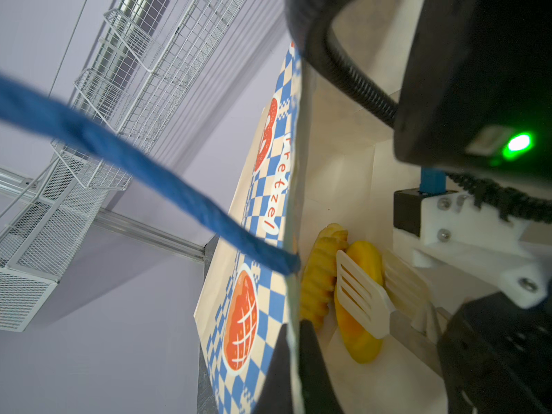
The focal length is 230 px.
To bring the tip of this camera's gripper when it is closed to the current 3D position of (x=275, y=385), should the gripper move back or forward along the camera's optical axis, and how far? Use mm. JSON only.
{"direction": "back", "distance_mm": 30}

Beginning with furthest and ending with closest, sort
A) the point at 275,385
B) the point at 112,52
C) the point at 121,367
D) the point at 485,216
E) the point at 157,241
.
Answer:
the point at 157,241 → the point at 121,367 → the point at 112,52 → the point at 485,216 → the point at 275,385

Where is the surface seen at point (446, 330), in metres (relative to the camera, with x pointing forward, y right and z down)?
(0.095, 0.073, 0.049)

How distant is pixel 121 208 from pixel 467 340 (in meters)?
0.747

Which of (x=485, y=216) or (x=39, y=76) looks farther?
(x=39, y=76)

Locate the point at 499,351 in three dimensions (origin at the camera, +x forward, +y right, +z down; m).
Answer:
(0.075, 0.077, 0.046)

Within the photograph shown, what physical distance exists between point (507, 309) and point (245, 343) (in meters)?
0.114

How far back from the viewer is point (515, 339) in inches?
3.01

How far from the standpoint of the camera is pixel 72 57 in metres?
0.423

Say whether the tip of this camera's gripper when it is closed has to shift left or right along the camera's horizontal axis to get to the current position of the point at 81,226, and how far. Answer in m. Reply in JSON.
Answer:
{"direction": "left", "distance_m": 0.342}

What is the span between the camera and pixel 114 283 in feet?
1.885

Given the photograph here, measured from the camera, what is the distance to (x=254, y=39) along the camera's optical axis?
1.567 ft

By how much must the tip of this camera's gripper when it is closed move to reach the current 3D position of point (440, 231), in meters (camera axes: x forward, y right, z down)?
(0.037, 0.091, -0.036)

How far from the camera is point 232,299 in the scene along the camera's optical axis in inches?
6.05

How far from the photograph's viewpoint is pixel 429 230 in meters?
0.135

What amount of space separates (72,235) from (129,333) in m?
0.247

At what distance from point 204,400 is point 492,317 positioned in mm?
522

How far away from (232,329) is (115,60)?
0.508 metres

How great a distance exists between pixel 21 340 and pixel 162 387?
0.828ft

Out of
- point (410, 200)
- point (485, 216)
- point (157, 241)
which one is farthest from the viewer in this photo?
point (157, 241)

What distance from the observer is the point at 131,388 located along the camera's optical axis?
47.9 centimetres

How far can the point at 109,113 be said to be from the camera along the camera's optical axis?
1.643ft

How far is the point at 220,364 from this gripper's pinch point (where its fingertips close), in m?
0.077

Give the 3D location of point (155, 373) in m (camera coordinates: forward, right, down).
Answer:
(0.518, -0.254, 0.330)

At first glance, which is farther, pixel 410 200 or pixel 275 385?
pixel 410 200

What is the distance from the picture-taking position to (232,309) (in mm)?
145

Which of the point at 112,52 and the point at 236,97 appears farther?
the point at 236,97
